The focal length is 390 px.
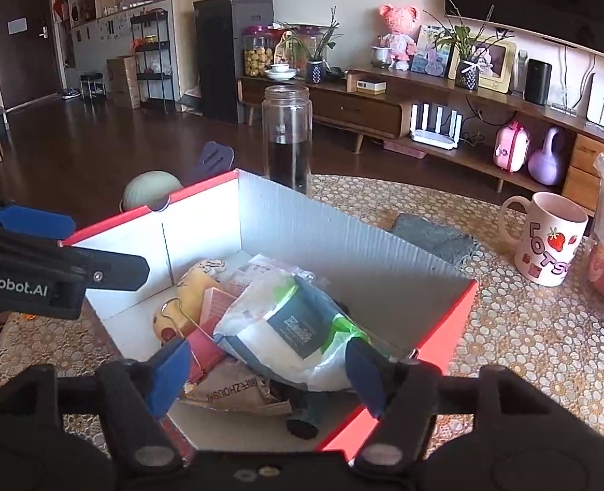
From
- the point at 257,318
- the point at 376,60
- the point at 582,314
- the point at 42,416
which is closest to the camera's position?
the point at 42,416

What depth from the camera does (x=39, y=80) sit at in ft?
12.543

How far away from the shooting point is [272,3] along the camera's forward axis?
2.247 meters

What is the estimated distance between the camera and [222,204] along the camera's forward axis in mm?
411

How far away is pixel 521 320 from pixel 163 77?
3095mm

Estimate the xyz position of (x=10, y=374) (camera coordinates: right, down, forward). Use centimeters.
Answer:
(-28.4, 12.7, 28.4)

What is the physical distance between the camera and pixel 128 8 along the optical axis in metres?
2.778

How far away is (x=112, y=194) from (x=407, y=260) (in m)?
1.776

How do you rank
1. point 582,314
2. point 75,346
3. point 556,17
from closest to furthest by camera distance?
point 75,346, point 582,314, point 556,17

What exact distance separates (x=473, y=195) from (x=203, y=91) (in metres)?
1.971

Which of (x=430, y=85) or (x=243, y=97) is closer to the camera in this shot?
(x=430, y=85)

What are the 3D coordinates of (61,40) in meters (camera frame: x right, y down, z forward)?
(-3.046, -2.718, 3.781)

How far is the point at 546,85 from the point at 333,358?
6.031 feet

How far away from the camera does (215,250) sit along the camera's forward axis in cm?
43.0

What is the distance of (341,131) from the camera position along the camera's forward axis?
7.422 ft

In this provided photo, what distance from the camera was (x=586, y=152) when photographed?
122.0cm

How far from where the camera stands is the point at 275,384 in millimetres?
257

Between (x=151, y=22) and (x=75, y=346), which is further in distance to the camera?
(x=151, y=22)

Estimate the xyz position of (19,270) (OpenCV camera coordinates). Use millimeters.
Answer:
(-97, 8, 108)

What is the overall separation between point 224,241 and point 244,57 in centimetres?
220.3

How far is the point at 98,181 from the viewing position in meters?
1.870

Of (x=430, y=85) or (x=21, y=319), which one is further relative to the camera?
(x=430, y=85)

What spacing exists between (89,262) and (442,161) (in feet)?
6.769
